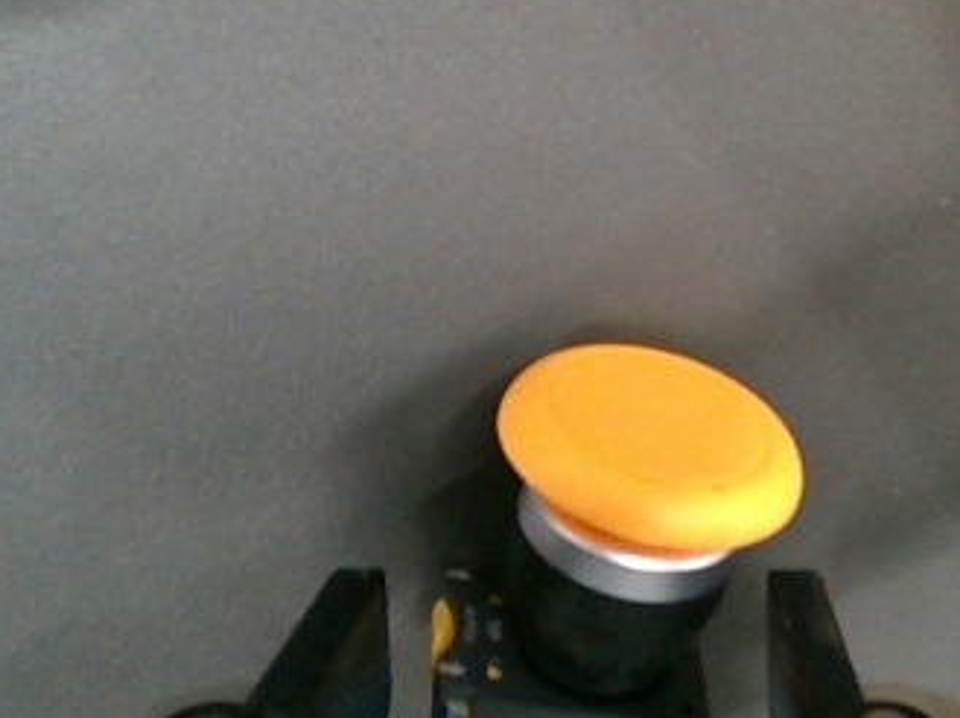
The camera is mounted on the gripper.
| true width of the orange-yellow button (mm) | 39 |
